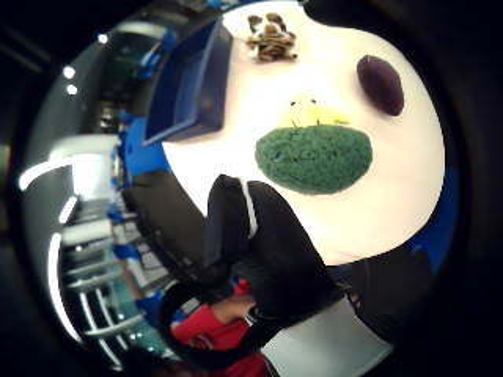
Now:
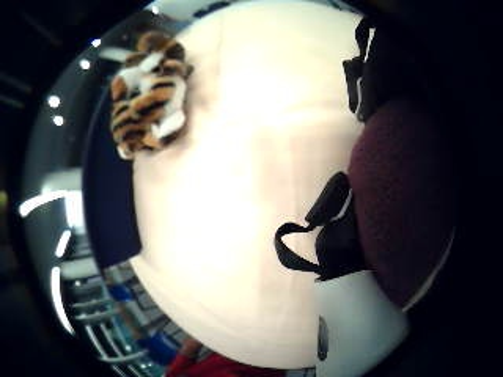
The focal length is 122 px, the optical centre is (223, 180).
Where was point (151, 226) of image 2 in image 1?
[248, 98]
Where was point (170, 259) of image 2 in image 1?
[266, 113]
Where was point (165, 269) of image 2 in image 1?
[256, 127]
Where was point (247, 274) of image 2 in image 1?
[323, 100]
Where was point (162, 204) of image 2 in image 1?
[266, 81]
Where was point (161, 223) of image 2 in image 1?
[262, 92]
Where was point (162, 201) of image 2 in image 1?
[266, 79]
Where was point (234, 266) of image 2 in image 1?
[317, 97]
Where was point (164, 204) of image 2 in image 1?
[268, 81]
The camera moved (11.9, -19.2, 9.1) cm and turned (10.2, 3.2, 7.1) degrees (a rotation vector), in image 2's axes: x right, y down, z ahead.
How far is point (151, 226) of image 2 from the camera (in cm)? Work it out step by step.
Same point in image 1: (248, 98)
Lens distortion: too large to triangulate
Depth ~ 14.8 cm
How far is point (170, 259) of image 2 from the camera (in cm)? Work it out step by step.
Same point in image 1: (266, 113)
Lens distortion: too large to triangulate
Depth ~ 12.7 cm
